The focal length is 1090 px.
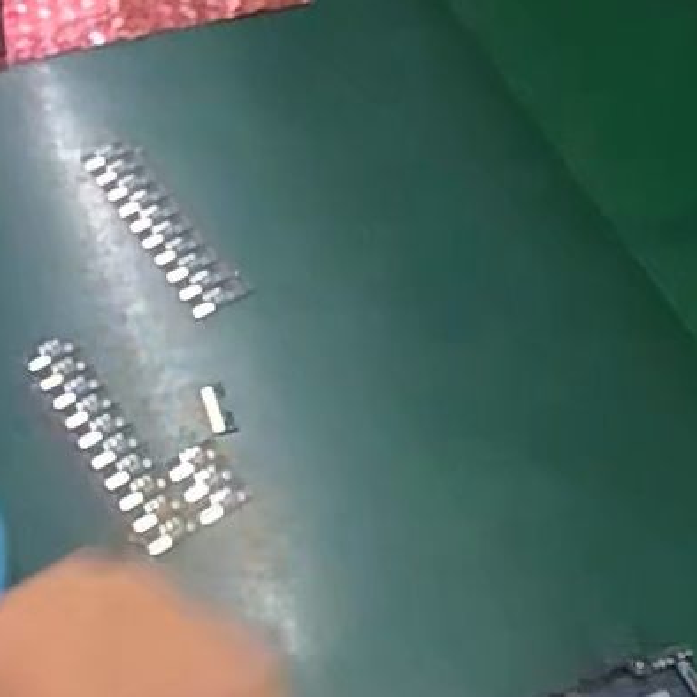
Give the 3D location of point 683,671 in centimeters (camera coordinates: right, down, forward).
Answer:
(9.3, 9.0, 29.3)

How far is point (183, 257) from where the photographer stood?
1.384 feet

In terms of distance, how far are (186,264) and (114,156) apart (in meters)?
0.065

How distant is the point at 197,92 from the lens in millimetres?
483

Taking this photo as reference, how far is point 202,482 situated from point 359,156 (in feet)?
0.547

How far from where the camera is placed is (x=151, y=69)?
0.490 m

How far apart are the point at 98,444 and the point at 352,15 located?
240 millimetres

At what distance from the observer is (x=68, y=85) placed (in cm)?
48.4

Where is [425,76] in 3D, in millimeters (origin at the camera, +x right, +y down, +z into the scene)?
(32, -113, 489)

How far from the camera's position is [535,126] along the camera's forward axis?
467 mm

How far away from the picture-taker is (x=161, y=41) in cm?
49.8

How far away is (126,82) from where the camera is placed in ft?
1.597

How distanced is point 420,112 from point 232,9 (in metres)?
0.096

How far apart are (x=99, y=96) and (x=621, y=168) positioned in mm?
218

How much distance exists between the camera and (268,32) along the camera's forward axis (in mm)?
499

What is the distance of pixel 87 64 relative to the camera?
1.608 ft

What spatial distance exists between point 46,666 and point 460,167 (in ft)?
0.937

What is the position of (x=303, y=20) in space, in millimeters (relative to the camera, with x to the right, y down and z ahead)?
(-20, -140, 504)
